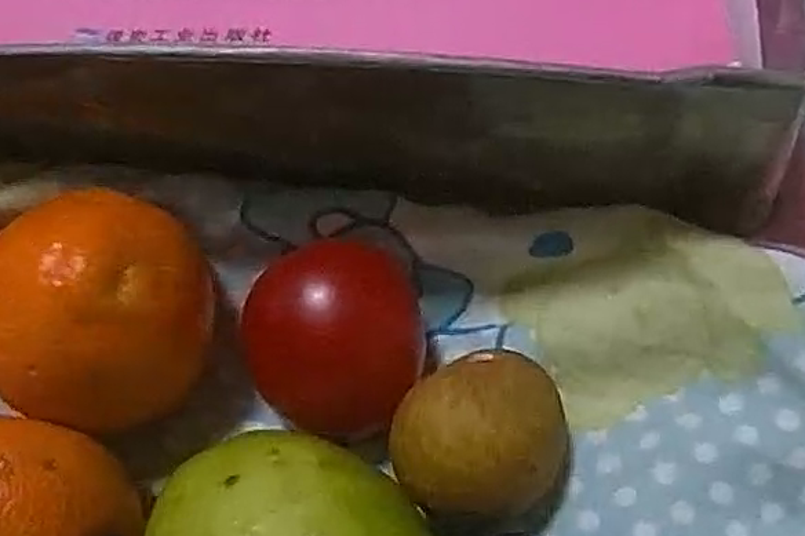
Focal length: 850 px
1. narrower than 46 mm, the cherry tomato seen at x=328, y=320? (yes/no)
yes
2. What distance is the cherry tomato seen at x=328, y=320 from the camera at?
Approximately 123 mm.
